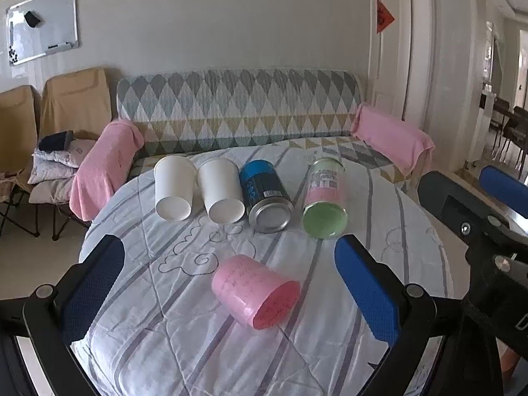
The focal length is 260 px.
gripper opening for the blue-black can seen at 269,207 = 0.058 m
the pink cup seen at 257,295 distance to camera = 0.194 m
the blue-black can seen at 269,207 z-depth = 0.320 m
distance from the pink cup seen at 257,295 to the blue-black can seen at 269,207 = 0.140 m
